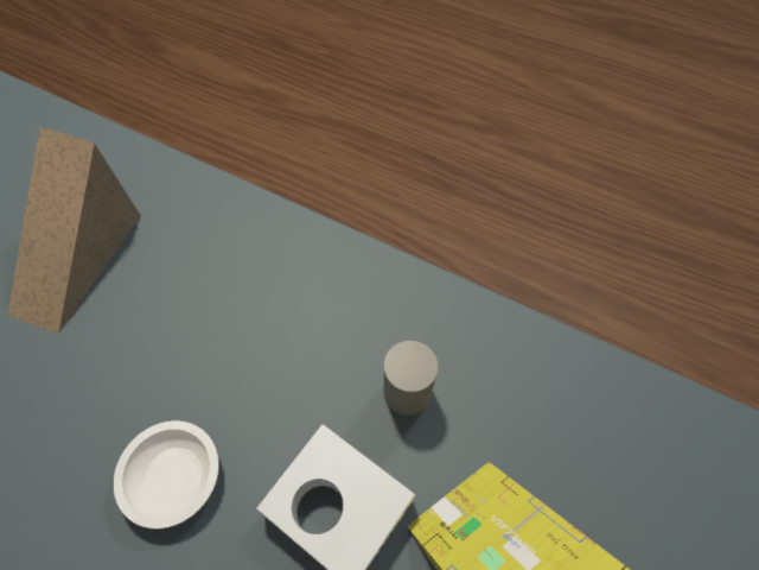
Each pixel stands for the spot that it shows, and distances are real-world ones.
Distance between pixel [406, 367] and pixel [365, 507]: 81mm
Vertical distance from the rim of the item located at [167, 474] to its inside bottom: 13mm
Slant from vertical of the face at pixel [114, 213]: 0°
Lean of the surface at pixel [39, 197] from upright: 53°
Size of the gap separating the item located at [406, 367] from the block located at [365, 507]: 38mm
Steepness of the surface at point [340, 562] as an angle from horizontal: 0°
